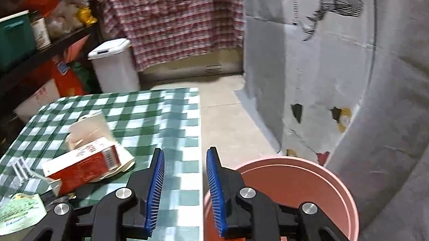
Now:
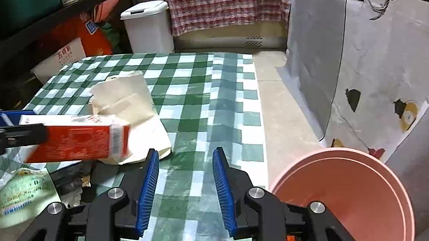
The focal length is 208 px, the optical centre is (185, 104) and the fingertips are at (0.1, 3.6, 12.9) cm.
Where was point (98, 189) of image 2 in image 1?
[81, 203]
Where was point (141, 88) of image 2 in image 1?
[105, 125]
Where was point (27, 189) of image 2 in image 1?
[23, 208]
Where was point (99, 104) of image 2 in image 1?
[74, 139]
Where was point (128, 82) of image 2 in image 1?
[96, 121]
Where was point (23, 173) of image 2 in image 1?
[19, 197]
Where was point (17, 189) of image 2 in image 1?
[15, 208]
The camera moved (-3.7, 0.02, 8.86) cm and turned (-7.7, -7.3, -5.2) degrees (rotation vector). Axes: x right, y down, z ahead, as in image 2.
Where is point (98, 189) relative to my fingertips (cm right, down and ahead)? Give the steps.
Same point in image 1: (81, 203)
Lens distortion: too large to triangulate
Depth ≈ 20.8 cm
Right of the camera ≈ -10.0 cm
Down from the camera ≈ 9.8 cm
From the fingertips = (right, down, depth) - fingertips = (-10.0, 9.8, 20.8) - (0.1, 3.6, 12.9) = (-10.1, 6.2, 7.9) cm
If I closed now, would that point be between the fingertips? no
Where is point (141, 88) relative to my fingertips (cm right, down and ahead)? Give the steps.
Same point in image 1: (105, 125)
Lens distortion: small
Without the rotation = (105, 125) rotated by (7.7, 7.3, 5.2) degrees = (134, 91)
Shift in x = 134 - 141 = -7 px, too small to triangulate
Depth ≈ 25.6 cm
Right of the camera = (x - centre x) * depth / focal length = (141 - 185) * 25.6 / 208 = -5.4 cm
Down from the camera = (y - centre y) * depth / focal length = (88 - 104) * 25.6 / 208 = -2.0 cm
From the fingertips = (right, down, depth) - fingertips = (-5.4, -2.0, 25.6) - (0.1, 3.6, 12.9) = (-5.5, -5.6, 12.7) cm
If I closed now, would that point be between the fingertips? no
